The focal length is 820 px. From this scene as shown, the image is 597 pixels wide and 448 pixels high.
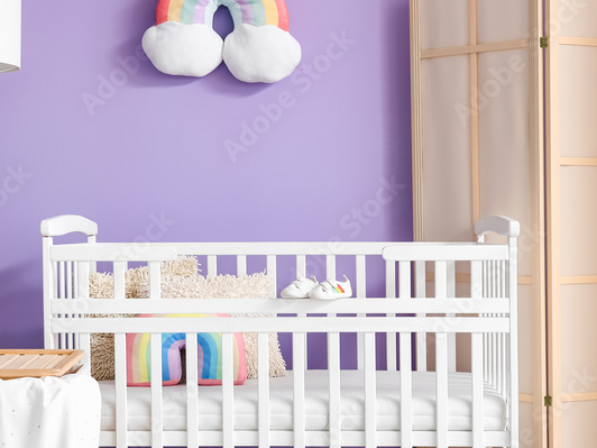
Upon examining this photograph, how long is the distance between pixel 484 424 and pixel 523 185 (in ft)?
2.46

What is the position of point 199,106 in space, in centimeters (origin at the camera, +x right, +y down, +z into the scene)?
(-32, -38, 264)

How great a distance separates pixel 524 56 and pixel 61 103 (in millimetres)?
1416

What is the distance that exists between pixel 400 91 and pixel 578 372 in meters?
1.01

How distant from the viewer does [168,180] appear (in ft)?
8.60

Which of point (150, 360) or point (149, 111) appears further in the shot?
point (149, 111)

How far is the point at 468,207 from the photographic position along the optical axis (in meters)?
2.53

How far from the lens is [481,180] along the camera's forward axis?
2518 millimetres

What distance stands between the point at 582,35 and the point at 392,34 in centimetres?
56

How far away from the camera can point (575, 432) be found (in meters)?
2.43

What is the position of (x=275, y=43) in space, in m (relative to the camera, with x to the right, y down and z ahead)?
(-0.07, -0.56, 2.56)

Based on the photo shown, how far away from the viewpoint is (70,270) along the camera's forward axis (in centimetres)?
229

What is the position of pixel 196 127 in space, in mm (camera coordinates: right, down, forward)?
(-329, -311, 2635)

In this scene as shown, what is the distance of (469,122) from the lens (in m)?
2.54

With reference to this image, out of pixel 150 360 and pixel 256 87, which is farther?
pixel 256 87

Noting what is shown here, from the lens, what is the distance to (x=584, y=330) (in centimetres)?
244

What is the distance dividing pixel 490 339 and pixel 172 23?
1351mm

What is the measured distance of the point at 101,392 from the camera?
2020 mm

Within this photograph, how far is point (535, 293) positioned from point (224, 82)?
115 centimetres

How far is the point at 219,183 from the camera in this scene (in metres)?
2.63

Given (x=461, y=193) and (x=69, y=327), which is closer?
(x=69, y=327)
